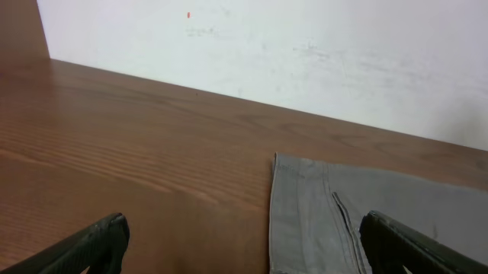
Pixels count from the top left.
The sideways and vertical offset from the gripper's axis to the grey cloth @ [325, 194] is 12 cm right and 17 cm down.
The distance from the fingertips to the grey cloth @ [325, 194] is 31 cm.
